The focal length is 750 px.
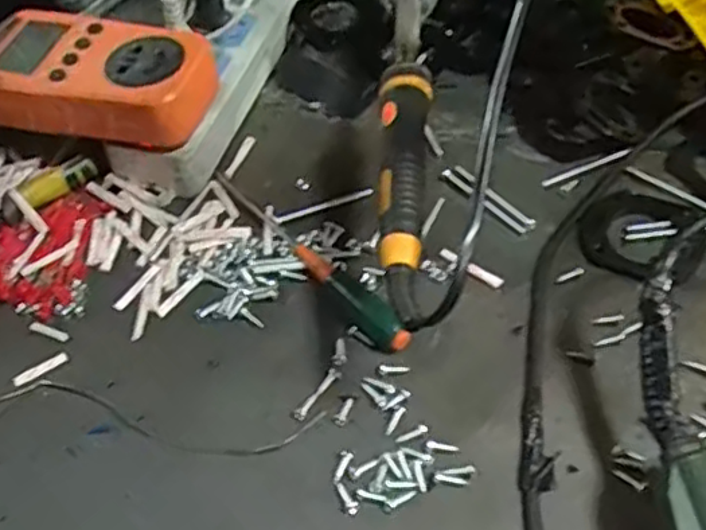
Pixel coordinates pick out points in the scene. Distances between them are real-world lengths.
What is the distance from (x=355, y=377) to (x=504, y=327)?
0.08 metres

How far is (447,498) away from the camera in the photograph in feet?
1.03

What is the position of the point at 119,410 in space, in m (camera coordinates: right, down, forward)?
(-0.107, 0.067, 0.339)

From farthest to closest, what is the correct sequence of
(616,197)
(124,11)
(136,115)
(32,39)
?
1. (124,11)
2. (32,39)
3. (616,197)
4. (136,115)

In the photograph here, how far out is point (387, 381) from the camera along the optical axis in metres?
0.35

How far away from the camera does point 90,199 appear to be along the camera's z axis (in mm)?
428

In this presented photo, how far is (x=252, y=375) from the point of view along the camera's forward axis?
0.35 metres

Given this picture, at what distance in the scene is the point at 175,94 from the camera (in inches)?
14.97

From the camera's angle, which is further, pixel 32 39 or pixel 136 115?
pixel 32 39

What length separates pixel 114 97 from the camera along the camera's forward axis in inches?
14.31

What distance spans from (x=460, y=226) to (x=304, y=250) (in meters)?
0.09

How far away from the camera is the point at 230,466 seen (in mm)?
324

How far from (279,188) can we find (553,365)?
7.00 inches

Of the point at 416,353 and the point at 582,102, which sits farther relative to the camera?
the point at 582,102

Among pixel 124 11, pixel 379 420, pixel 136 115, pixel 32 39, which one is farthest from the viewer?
pixel 124 11

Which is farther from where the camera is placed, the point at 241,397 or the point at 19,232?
the point at 19,232

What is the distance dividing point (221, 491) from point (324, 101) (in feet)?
0.83

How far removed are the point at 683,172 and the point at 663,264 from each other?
0.445 feet

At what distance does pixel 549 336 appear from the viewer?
36.0cm

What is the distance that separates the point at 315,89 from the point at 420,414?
0.761ft

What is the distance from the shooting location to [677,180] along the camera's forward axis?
421 millimetres

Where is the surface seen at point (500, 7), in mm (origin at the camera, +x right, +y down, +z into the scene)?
(97, -170, 502)

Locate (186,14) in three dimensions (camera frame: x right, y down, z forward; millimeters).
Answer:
(-97, -146, 435)
